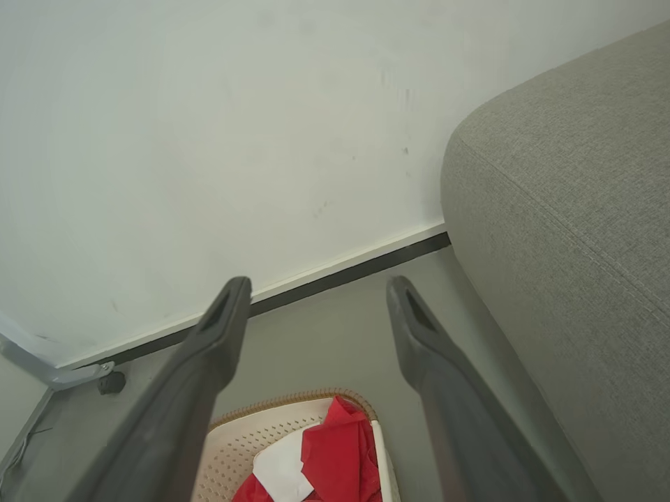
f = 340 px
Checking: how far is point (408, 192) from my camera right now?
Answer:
I'd estimate 68.3 centimeters.
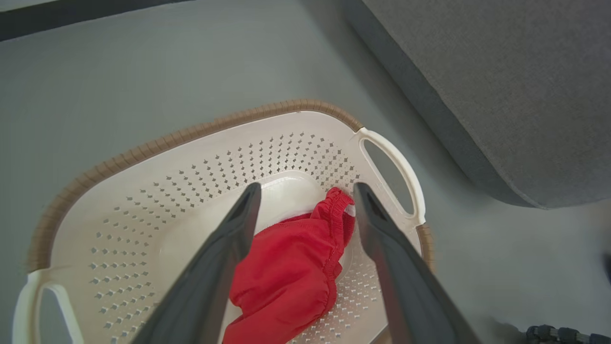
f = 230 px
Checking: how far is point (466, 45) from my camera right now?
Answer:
I'd estimate 29.2 centimeters.
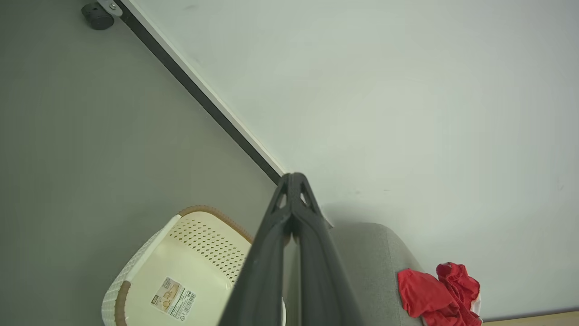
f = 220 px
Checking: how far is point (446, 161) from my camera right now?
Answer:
I'd estimate 66.7 centimeters.
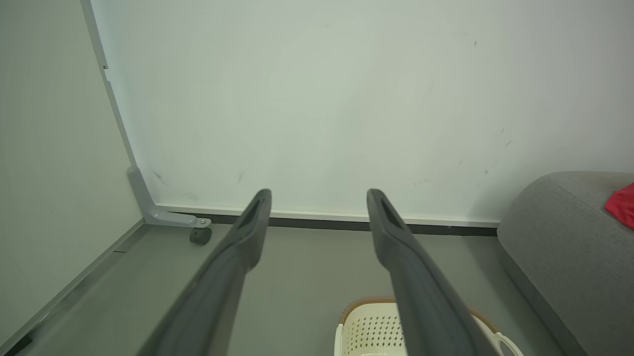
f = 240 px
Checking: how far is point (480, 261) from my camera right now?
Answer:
I'd estimate 74.4 centimeters.
